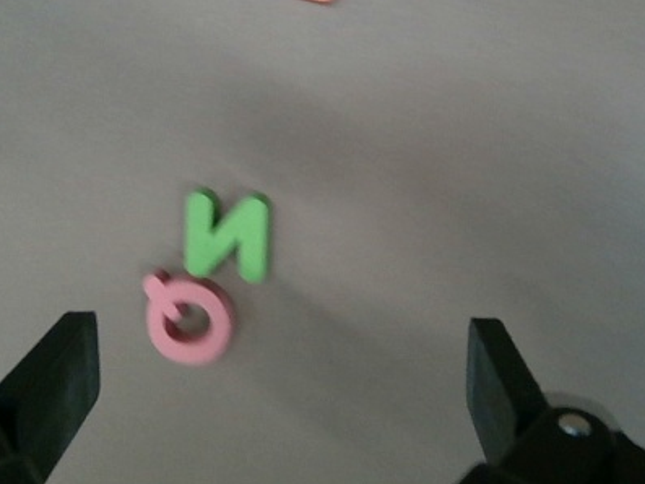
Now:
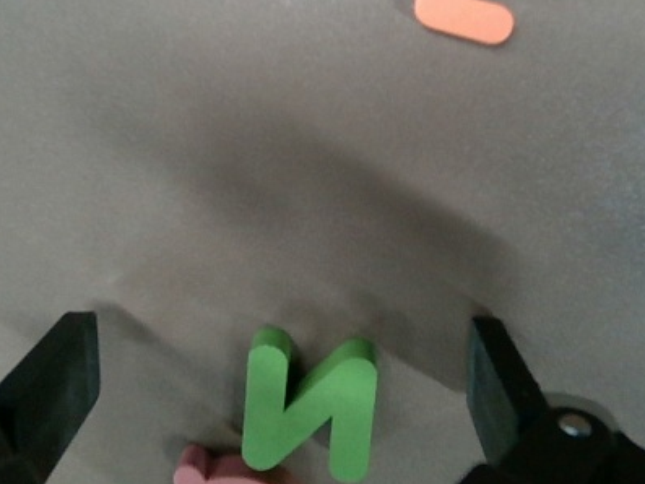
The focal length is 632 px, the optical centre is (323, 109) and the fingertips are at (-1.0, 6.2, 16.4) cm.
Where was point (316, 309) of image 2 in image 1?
[229, 173]
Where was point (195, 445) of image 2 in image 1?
[157, 267]
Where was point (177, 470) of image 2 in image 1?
[145, 278]
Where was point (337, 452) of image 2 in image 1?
[244, 262]
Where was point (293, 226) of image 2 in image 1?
[212, 120]
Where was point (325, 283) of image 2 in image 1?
[234, 157]
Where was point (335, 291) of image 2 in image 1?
[241, 162]
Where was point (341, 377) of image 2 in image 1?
[244, 212]
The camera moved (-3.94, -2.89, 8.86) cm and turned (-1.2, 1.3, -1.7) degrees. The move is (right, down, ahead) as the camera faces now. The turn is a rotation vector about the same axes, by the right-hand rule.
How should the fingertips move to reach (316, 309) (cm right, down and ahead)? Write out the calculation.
Match in image 1: (229, 173)
Lens distortion: small
Corrected for the turn = (229, 173) rotated by (1.2, -1.3, 1.7) degrees = (213, 157)
Parallax in y = 157 - 309 = -152 px
Pixels from centre = 157 - 109 = 48 px
Depth = (focal length * move down - pixels from centre * move ahead) / parallax = (632 * (-2.89) - 48 * 8.86) / (-152) = (-1826.48 - 425.28) / (-152) = -2251.76 / (-152) = 14.8 cm
Right of the camera = (x - centre x) * depth / focal length = (316 - 323) * 14.8 / 632 = -0.2 cm
Down from the camera = (y - centre y) * depth / focal length = (309 - 109) * 14.8 / 632 = 4.7 cm
From the fingertips = (right, down, depth) - fingertips = (-0.2, 4.7, 14.8) - (-1.0, 6.2, 16.4) = (0.8, -1.5, -1.6) cm
Would closing now pinch that exact spot? maybe
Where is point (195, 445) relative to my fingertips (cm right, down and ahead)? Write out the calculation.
Match in image 1: (157, 267)
Lens distortion: small
Corrected for the turn = (157, 267) rotated by (1.2, -1.3, 1.7) degrees = (138, 249)
Parallax in y = 249 - 445 = -196 px
Pixels from centre = 249 - 109 = 140 px
Depth = (focal length * move down - pixels from centre * move ahead) / parallax = (632 * (-2.89) - 140 * 8.86) / (-196) = (-1826.48 - 1240.4) / (-196) = -3066.88 / (-196) = 15.6 cm
Right of the camera: about -3.2 cm
Down from the camera: about 8.4 cm
From the fingertips = (right, down, depth) - fingertips = (-3.2, 8.4, 15.6) - (-1.0, 6.2, 16.4) = (-2.2, 2.2, -0.8) cm
Would closing now pinch that exact spot? no
